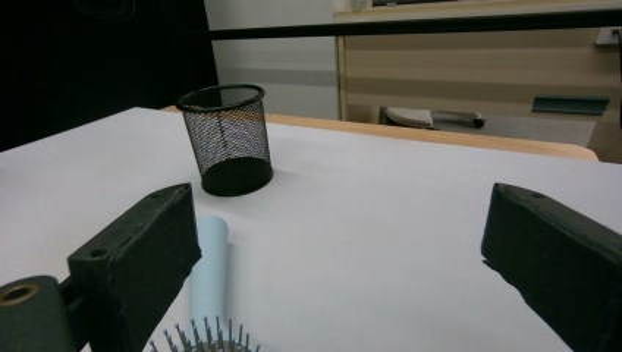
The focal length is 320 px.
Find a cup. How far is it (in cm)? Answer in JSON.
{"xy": [220, 109], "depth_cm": 28.8}
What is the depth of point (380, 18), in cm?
127.9
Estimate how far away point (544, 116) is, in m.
1.220
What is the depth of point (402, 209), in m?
0.294
